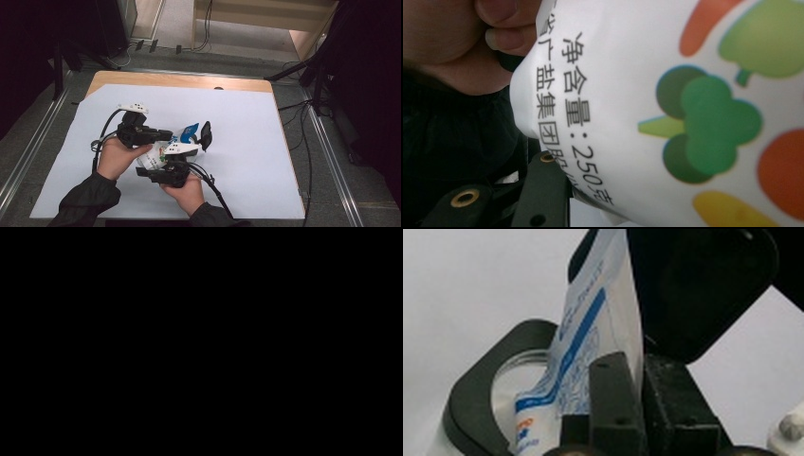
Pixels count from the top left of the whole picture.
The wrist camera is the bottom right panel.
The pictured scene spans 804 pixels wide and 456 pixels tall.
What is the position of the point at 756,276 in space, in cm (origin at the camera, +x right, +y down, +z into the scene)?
(6.0, -2.6, 18.3)

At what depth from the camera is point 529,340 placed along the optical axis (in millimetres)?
198

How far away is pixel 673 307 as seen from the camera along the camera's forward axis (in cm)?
20.1

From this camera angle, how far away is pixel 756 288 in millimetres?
185

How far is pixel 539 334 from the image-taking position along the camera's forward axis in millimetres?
202

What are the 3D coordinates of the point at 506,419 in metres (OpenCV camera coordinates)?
(-0.037, 0.029, 0.170)

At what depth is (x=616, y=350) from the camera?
0.125m

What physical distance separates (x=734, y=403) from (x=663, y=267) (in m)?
0.201

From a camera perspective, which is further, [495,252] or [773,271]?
[495,252]

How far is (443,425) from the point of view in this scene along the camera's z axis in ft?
0.550

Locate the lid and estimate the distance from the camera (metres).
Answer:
[700, 250], 0.187 metres

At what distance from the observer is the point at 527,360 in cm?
19.3

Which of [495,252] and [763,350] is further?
[763,350]

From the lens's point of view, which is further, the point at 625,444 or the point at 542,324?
the point at 542,324

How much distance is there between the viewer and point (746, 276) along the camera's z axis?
0.606 ft

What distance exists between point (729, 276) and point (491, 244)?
0.697 feet

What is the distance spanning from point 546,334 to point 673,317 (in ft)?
0.187

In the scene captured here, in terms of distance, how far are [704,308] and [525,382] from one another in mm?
82

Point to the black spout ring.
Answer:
(481, 394)
